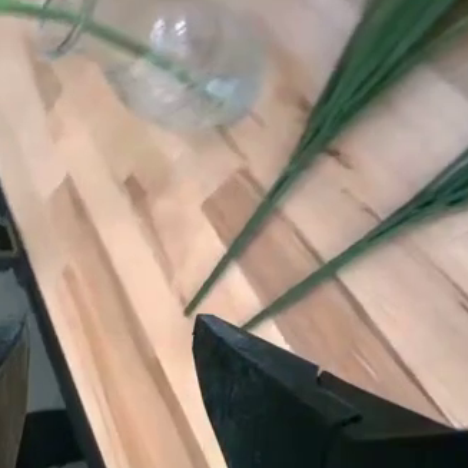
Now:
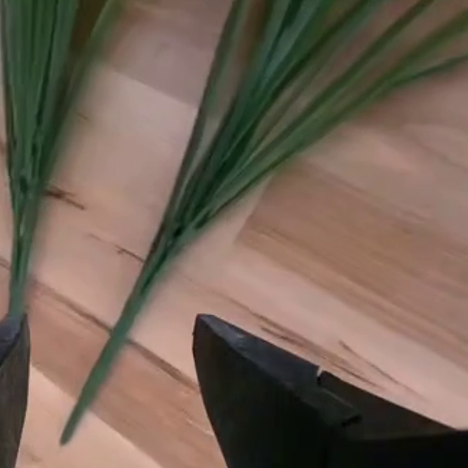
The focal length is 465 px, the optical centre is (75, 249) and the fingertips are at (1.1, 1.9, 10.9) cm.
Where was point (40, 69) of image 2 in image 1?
[380, 56]
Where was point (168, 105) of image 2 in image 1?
out of view
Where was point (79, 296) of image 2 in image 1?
[310, 233]
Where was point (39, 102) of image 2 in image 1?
[363, 80]
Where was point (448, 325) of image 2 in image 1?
out of view
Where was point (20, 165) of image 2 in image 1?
[321, 122]
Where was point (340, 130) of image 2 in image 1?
out of view
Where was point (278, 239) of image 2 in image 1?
out of view
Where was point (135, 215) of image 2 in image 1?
[392, 185]
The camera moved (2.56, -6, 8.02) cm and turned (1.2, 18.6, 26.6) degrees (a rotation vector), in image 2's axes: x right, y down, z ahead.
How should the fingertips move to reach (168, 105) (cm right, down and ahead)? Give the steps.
In image 1: out of view, so can't triangulate
Depth ≈ 15.7 cm
Right of the camera = (x − centre x) × depth ÷ focal length = (168 − 75) × 15.7 ÷ 465 = 3.1 cm
Down from the camera = (y − centre y) × depth ÷ focal length = (105 − 249) × 15.7 ÷ 465 = -4.9 cm
From the fingertips = (right, down, depth) − fingertips = (3.1, -4.9, 15.7) − (1.1, 1.9, 10.9) = (2.0, -6.8, 4.8) cm
Is that point where the fingertips would close? no
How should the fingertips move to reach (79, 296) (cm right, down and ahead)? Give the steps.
In image 1: (310, 233)
Lens distortion: small
Without the rotation = (310, 233) rotated by (-1.2, -18.6, -26.6) degrees = (121, 182)
Parallax in y = 182 − 296 = -114 px
Pixels from centre = 182 − 249 = -67 px
Depth = (focal length × move down − pixels from centre × move ahead) ÷ parallax = (465 × (-6) − (-67) × 8.02) ÷ (-114) = (-2790 − (-537.34)) ÷ (-114) = -2252.66 ÷ (-114) = 19.8 cm
Right of the camera = (x − centre x) × depth ÷ focal length = (79 − 75) × 19.8 ÷ 465 = 0.2 cm
Down from the camera = (y − centre y) × depth ÷ focal length = (296 − 249) × 19.8 ÷ 465 = 2.0 cm
From the fingertips = (right, down, depth) − fingertips = (0.2, 2.0, 19.8) − (1.1, 1.9, 10.9) = (-0.9, 0.1, 8.9) cm
Is that point where the fingertips would close? no
